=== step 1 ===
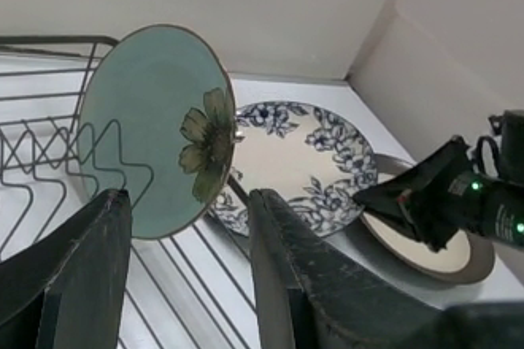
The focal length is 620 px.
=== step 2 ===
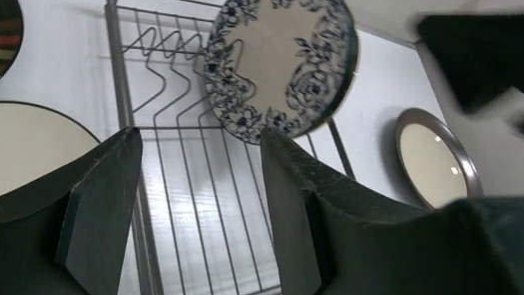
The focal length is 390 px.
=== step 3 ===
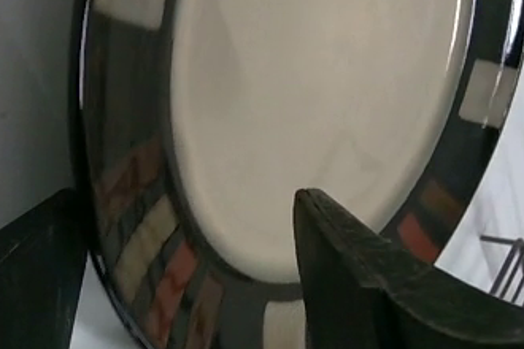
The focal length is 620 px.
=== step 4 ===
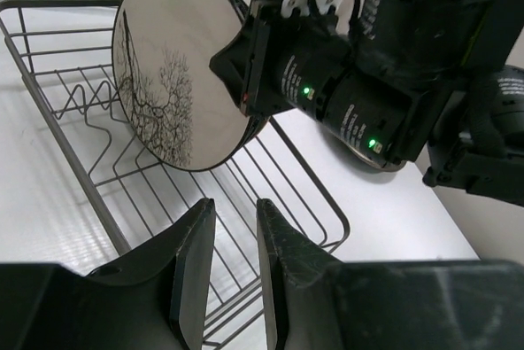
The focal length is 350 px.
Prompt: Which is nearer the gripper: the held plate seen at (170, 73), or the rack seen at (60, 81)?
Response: held plate

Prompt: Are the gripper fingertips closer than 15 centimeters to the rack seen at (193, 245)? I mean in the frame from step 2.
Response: Nope

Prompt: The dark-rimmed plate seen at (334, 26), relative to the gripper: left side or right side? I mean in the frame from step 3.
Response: right

